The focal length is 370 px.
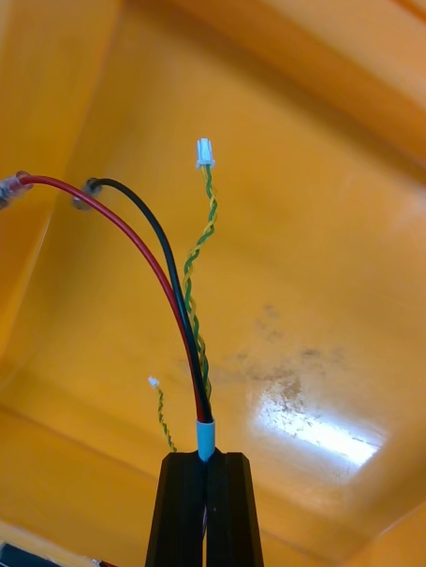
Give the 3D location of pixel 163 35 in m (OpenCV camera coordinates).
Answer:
(-0.021, -0.104, 0.153)

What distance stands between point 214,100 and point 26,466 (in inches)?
9.74

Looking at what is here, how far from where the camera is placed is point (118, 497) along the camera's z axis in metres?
0.252

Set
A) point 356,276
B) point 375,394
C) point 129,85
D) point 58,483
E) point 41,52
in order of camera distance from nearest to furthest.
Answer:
point 41,52 → point 129,85 → point 356,276 → point 375,394 → point 58,483

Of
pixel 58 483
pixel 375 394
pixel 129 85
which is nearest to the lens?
pixel 129 85

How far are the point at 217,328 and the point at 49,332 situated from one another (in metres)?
0.104

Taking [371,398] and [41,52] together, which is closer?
[41,52]

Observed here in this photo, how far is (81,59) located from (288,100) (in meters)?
0.087

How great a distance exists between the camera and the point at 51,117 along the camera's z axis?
15.1 cm

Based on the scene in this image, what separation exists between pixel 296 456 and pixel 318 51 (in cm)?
23.3

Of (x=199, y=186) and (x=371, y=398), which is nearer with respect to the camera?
(x=199, y=186)

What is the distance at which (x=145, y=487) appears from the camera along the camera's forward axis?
26.6 cm

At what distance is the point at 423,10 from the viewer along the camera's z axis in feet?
0.298

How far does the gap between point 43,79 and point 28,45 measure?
18mm

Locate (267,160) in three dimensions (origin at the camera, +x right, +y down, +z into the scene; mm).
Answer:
(25, -56, 170)

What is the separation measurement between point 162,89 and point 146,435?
0.213m

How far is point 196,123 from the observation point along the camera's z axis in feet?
0.544

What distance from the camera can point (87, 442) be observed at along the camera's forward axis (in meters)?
0.262

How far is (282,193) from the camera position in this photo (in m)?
0.175

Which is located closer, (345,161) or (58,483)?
(345,161)

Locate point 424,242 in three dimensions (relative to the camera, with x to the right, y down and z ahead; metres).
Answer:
(0.102, -0.020, 0.178)

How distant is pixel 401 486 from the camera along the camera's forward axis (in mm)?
251

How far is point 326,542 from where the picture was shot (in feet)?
0.934
